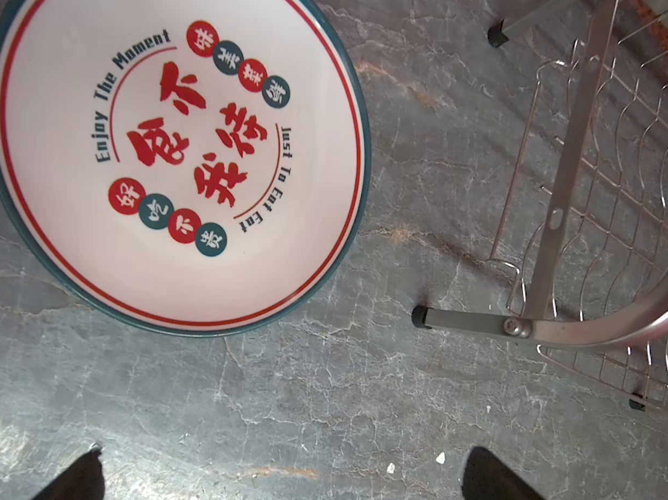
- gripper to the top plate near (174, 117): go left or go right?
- Left
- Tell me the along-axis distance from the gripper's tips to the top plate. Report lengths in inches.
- 5.8 inches
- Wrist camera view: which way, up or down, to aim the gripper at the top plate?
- Up
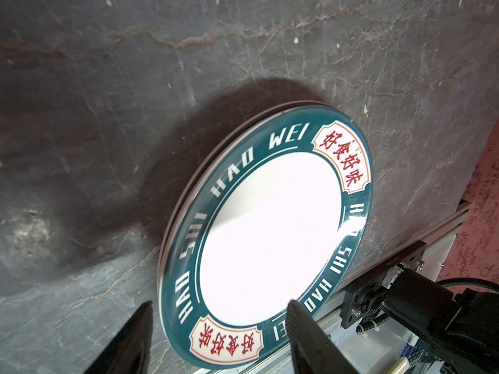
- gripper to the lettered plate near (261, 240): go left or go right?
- Right
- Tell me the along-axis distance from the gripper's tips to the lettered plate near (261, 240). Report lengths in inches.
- 2.3 inches
